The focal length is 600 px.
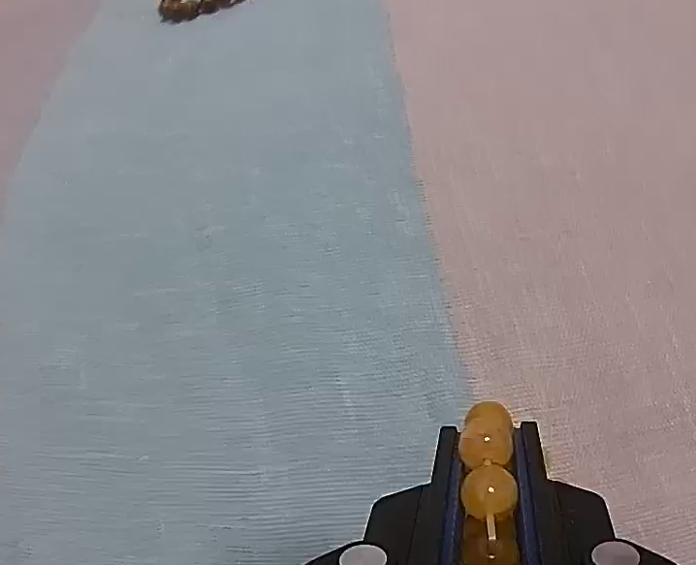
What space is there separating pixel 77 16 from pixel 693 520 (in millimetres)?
340

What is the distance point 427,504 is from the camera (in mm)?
88

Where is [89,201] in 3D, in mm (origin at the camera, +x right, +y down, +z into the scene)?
(-90, -28, 191)

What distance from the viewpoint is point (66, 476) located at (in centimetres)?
14.2

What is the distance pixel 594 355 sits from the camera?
5.50 inches

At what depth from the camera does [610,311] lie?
145 millimetres

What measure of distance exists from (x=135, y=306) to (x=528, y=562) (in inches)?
5.13

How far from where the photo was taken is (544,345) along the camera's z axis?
14.3 cm

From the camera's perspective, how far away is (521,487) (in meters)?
0.091

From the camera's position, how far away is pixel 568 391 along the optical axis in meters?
0.136

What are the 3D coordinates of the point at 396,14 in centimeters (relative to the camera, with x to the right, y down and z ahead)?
(1.6, -11.0, 22.7)

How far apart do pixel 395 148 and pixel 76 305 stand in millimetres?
110

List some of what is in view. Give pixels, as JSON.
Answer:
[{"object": "yellow bead bracelet", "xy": [489, 494]}]

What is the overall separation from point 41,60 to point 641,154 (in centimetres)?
27.0

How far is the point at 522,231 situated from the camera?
6.37 inches

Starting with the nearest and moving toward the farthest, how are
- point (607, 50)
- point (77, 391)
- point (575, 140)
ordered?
point (77, 391) → point (575, 140) → point (607, 50)

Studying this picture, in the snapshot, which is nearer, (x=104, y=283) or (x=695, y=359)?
(x=695, y=359)

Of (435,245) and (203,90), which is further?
(203,90)
